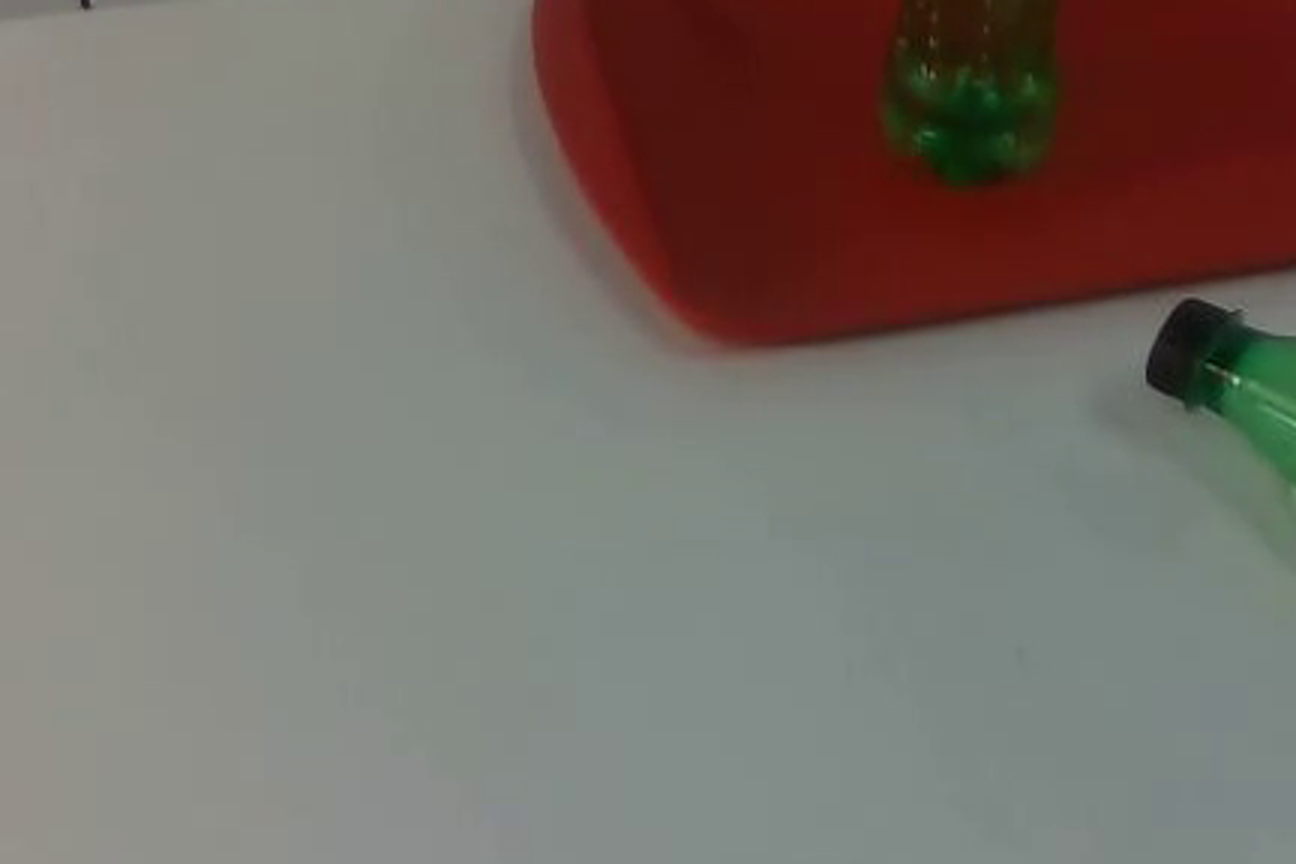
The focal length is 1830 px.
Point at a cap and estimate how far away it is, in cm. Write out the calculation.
Pixel: (1192, 334)
Edges: (1160, 391), (1211, 307)
Size in pixels = √((1211 − 1160)² + (391 − 307)²) = 98 px
True size ≈ 2.8 cm
Depth = focal length × true size ÷ size in pixels = 1830 × 2.8 ÷ 98 = 52.3 cm
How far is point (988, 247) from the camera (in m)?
0.615
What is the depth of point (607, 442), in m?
0.561
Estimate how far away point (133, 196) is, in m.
0.634
